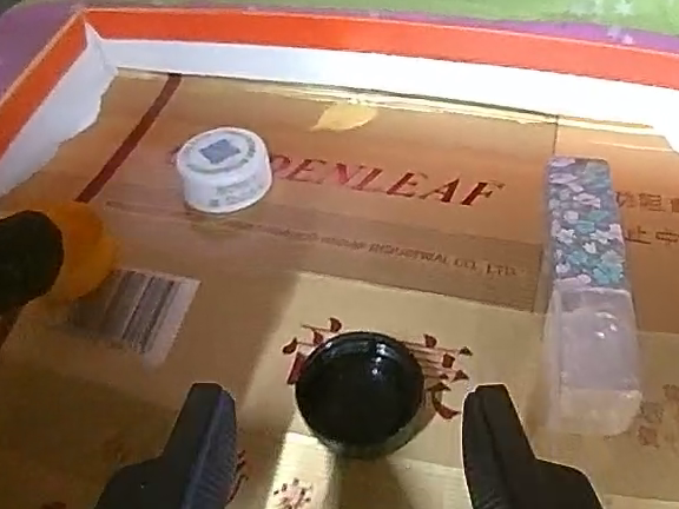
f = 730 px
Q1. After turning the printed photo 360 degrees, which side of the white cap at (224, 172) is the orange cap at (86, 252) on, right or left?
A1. left

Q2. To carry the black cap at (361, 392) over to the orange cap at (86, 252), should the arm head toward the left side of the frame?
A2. yes

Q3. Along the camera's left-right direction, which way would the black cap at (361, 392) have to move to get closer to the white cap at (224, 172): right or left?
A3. left

